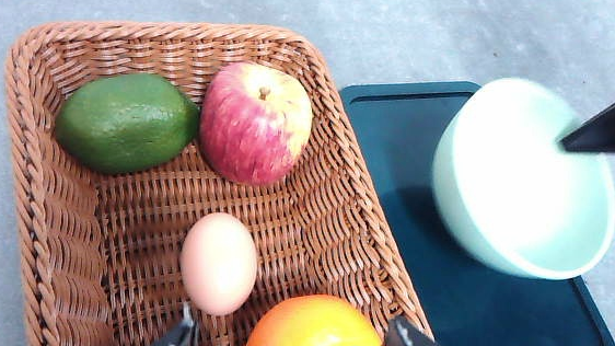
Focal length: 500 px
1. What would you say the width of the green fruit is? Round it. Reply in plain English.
6 cm, roughly.
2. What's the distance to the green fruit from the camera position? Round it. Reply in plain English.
I'd estimate 29 cm.
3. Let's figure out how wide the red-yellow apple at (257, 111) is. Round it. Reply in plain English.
It's about 7 cm across.
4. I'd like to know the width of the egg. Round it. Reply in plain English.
Best guess: 4 cm.
